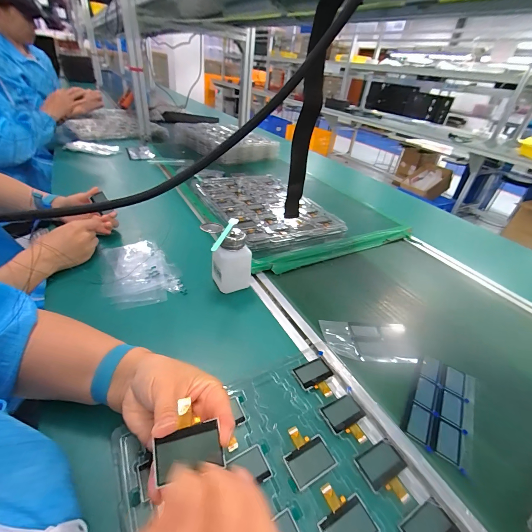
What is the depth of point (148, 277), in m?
0.483
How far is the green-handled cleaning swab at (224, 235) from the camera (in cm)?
42.6
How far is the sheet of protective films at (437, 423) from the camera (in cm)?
34.8
